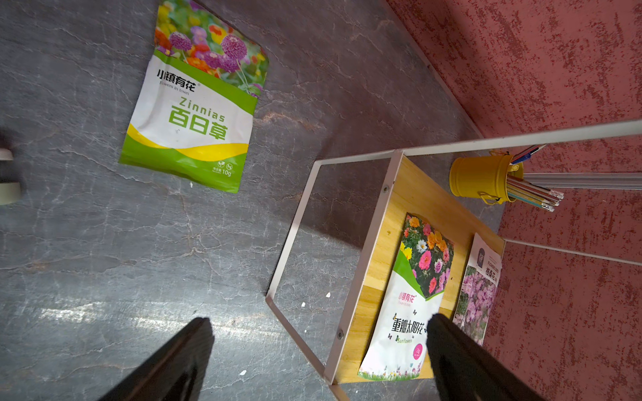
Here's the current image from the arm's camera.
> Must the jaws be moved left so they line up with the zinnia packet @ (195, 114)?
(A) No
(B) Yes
B
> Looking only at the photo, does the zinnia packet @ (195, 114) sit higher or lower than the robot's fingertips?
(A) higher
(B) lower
A
